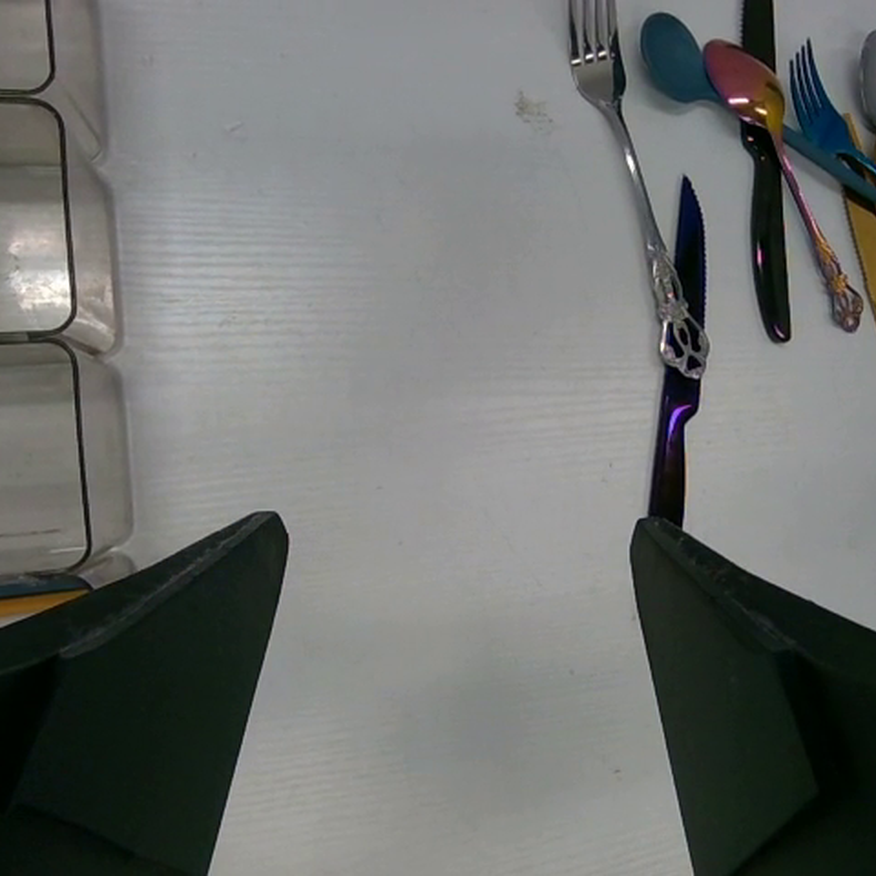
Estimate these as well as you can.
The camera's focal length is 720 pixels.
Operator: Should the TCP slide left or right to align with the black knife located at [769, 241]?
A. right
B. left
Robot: A.
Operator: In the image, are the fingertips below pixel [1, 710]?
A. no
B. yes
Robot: A.
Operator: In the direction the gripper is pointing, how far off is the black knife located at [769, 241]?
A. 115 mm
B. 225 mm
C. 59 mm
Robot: B.
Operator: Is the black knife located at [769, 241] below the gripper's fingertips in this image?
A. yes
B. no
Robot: B.
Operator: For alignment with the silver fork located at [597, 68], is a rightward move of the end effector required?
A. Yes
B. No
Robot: A.
